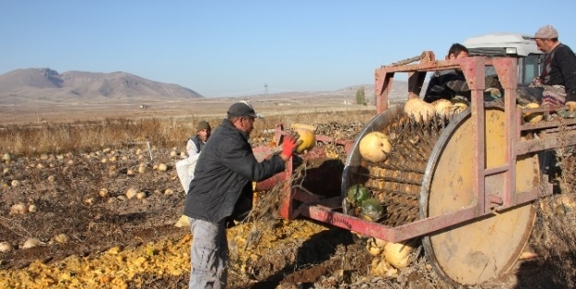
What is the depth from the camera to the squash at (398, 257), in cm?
549.2
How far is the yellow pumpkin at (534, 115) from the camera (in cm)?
605.1
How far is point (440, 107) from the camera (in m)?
5.941
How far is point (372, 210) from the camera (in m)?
5.305
